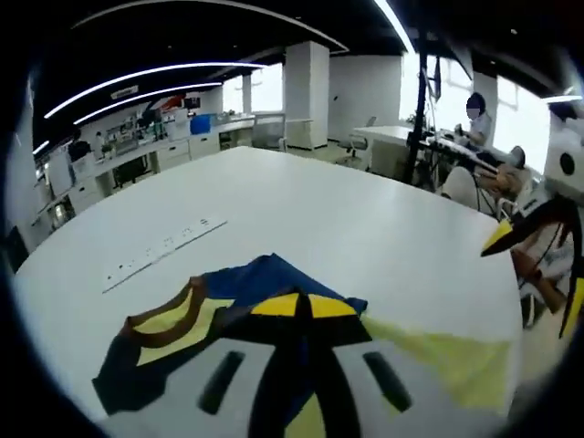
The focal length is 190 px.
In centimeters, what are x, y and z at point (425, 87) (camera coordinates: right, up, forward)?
(46.4, 47.7, 48.0)

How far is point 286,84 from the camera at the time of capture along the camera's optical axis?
3.751 metres

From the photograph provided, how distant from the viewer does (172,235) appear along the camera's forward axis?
1.023 ft

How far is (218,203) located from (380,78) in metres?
4.863

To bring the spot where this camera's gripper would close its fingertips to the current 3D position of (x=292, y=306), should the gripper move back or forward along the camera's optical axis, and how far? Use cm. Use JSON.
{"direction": "back", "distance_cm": 2.7}

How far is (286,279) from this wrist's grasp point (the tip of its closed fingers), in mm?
115

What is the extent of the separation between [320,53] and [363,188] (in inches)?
176.93

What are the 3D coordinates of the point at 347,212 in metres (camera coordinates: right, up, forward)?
(0.095, 0.008, 0.385)

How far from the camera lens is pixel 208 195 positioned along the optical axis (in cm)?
45.7

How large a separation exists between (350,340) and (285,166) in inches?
24.49

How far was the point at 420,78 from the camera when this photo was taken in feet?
1.574

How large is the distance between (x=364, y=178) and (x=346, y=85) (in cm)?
475.2

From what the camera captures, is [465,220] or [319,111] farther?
[319,111]

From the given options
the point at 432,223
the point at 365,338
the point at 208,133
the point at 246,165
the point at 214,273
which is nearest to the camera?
the point at 365,338

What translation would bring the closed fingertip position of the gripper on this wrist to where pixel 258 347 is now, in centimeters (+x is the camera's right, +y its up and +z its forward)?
(-1.3, 0.2, -6.6)

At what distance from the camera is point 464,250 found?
263 mm

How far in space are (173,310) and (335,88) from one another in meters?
5.347

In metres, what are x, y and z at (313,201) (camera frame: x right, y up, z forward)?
(0.029, 0.032, 0.424)

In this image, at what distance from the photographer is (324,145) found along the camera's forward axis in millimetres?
4446

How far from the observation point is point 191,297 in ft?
0.658

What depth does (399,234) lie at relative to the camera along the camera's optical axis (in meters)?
0.318

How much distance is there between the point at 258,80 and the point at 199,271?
21.173ft

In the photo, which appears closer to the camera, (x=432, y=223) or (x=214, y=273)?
(x=214, y=273)

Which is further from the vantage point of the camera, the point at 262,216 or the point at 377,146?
the point at 377,146

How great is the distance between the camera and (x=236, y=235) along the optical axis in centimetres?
32.0

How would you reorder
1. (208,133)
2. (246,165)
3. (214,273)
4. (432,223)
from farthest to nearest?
(208,133) → (246,165) → (432,223) → (214,273)

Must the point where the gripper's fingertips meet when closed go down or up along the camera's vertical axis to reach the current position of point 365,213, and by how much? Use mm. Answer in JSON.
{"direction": "up", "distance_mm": 54}
